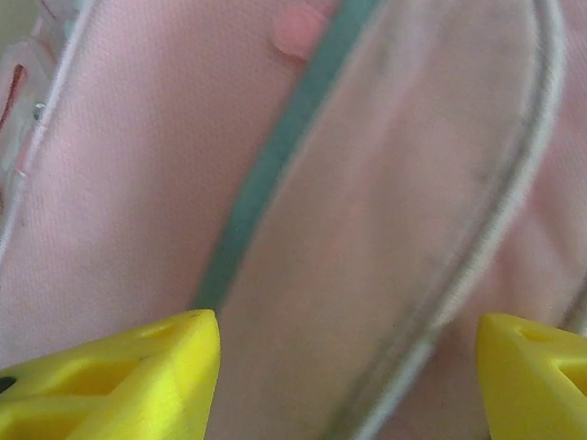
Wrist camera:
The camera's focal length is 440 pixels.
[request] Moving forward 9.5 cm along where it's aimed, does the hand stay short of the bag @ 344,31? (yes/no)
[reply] no
